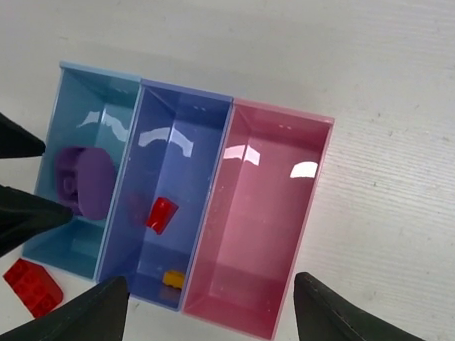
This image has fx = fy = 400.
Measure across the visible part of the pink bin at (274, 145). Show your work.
Actual size: about 16.5 cm
Edges: (227, 327), (284, 109)
Size in pixels = sqrt((284 - 227)^2 + (327 - 109)^2) = 225 px
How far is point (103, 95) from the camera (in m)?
0.376
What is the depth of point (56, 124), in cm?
32.7
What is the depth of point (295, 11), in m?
0.345
